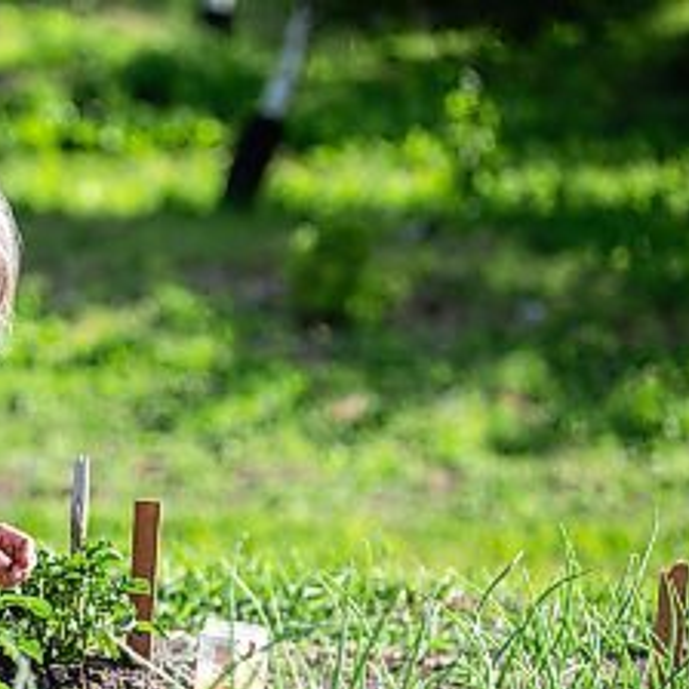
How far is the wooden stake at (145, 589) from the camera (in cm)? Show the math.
Endpoints: (147, 499), (141, 657)
Actual size ≈ 29.3 cm
Apparent size = sqrt((147 - 141)^2 + (657 - 499)^2) = 158 px
Focal length ≈ 4910 px
Distance from the camera = focal length * actual size / apparent size = 4910 * 29.3 / 158 = 910.5 cm
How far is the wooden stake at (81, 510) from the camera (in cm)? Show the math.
Endpoints: (83, 455), (76, 553)
Actual size ≈ 18.3 cm
Apparent size = sqrt((83 - 76)^2 + (553 - 455)^2) = 98 px
Distance from the camera = focal length * actual size / apparent size = 4910 * 18.3 / 98 = 916.9 cm
